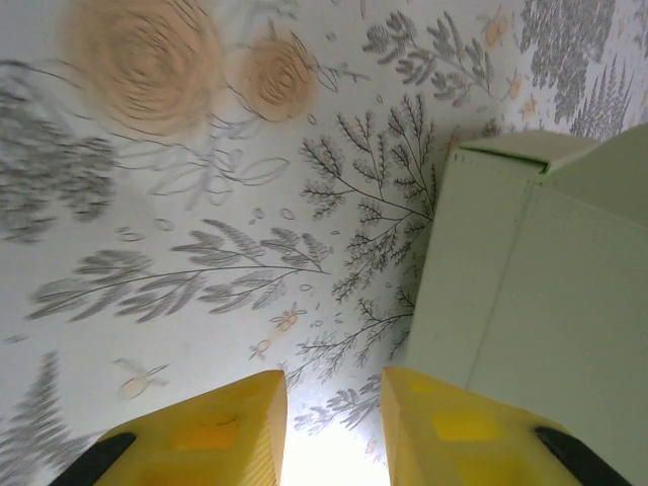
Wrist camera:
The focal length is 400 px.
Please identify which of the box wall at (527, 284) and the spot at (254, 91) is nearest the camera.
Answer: the spot at (254, 91)
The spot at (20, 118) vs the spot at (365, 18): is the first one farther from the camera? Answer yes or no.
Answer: no
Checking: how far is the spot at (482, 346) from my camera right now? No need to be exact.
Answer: 0.18 m
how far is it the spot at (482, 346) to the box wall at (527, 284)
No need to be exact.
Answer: 0.04 m
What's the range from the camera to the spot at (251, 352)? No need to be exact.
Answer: 0.17 m
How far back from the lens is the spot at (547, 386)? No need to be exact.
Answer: 0.16 m
